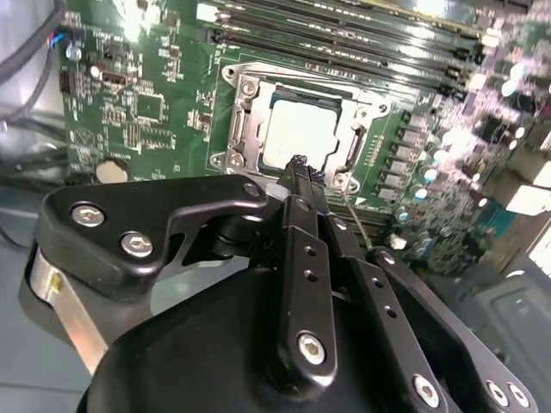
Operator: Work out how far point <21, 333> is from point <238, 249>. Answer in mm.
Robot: 133
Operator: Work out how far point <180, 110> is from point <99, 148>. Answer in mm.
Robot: 61
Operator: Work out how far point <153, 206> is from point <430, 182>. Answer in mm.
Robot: 205
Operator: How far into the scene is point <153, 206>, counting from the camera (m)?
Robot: 0.084
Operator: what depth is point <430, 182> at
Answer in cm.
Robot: 23.5
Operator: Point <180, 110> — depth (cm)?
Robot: 20.8
